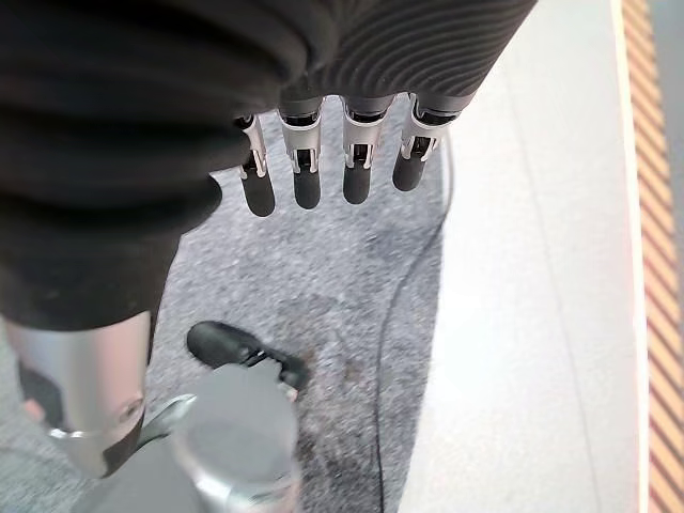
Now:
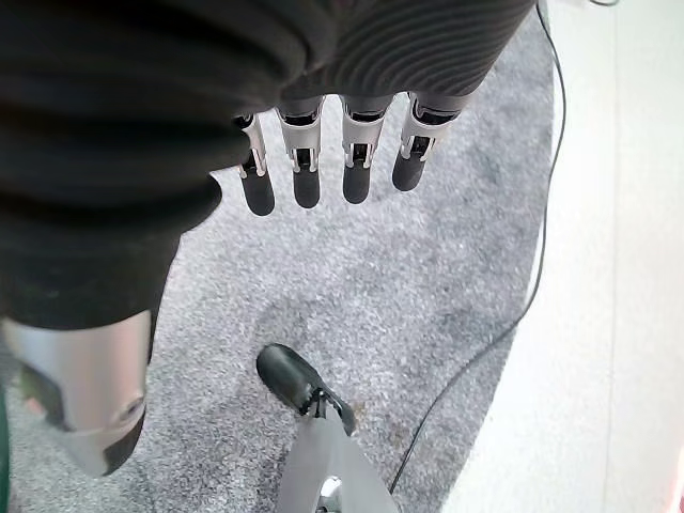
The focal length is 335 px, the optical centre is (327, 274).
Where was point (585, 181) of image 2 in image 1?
hidden
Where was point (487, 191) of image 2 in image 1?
hidden
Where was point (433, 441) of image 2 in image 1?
[391, 365]
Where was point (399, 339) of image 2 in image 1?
[331, 278]
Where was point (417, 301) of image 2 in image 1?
[339, 236]
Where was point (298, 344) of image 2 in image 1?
[228, 315]
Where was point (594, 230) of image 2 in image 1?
[495, 116]
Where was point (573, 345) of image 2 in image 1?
[502, 233]
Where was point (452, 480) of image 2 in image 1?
[420, 395]
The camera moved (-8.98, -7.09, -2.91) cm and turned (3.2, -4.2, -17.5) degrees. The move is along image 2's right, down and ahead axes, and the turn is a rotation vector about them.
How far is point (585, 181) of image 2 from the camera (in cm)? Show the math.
Same point in image 1: hidden, so can't triangulate
Estimated depth: about 75.0 cm
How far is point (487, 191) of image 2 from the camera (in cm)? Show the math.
Same point in image 1: hidden, so can't triangulate
Estimated depth: about 70.0 cm
